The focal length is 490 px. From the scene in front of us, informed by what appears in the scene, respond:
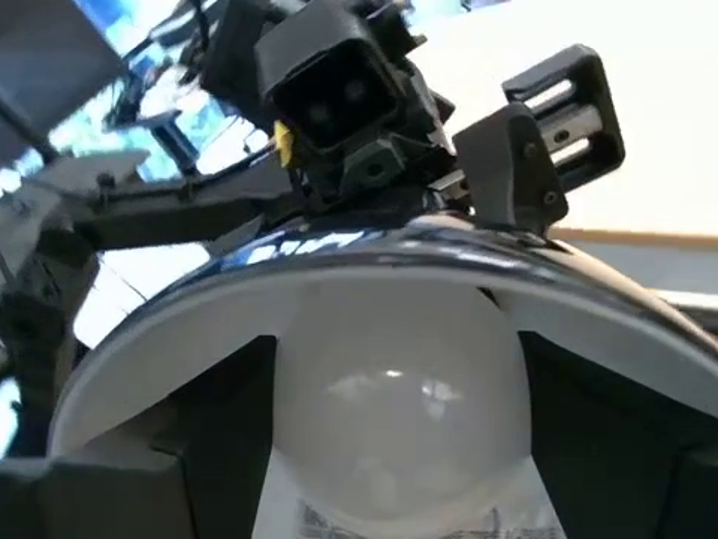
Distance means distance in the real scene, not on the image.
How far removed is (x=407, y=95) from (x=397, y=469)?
0.437 ft

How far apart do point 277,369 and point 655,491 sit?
6.6cm

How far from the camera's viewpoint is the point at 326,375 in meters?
0.095

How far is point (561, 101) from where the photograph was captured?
6.54 inches

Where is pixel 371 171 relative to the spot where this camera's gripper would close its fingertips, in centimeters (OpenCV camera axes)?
(-0.5, -5.5, 7.1)

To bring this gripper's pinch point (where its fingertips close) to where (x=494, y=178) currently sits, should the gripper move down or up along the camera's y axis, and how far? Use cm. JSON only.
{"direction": "up", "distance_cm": 4.8}

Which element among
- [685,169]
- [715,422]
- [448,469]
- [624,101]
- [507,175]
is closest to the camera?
[715,422]

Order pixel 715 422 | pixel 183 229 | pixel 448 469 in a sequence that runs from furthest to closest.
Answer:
pixel 183 229 > pixel 448 469 > pixel 715 422

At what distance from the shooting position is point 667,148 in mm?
580

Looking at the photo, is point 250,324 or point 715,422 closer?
point 715,422

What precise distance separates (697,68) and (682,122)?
0.401ft

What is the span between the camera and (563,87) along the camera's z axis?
0.167 m

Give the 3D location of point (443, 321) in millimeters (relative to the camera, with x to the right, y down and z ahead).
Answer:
(16, 10, 95)

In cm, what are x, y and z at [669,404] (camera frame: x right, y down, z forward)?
(4.5, 2.0, 7.1)

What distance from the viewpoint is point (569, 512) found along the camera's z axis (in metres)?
0.082

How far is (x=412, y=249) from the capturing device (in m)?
0.070

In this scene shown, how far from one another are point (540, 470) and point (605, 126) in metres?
0.125

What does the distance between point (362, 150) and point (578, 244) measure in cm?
44.8

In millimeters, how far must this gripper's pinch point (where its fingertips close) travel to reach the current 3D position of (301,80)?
102

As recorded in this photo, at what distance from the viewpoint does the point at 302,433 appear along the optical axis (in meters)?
0.096

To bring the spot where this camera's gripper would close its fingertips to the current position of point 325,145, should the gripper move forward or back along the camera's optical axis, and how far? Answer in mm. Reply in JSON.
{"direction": "forward", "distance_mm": 71}

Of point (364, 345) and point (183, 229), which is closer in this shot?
point (364, 345)

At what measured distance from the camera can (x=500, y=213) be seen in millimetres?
157

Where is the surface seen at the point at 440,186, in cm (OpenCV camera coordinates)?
(2.9, -2.9, 17.1)

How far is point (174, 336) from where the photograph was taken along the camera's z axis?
9.6 centimetres

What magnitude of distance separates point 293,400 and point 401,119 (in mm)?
118

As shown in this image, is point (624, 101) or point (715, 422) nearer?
point (715, 422)
